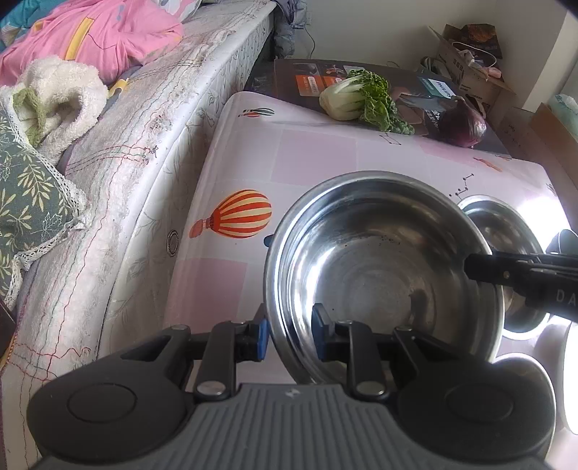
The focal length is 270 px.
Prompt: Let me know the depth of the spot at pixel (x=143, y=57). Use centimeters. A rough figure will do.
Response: 40 cm.

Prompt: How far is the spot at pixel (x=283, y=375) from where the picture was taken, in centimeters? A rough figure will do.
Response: 21 cm.

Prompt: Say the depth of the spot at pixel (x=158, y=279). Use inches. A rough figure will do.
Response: 14 in.

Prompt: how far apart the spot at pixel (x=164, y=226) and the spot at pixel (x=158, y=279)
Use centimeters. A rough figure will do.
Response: 8 cm.

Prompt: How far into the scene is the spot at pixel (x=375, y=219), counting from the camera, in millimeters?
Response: 186 mm.

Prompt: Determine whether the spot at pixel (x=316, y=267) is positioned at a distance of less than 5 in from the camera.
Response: No.

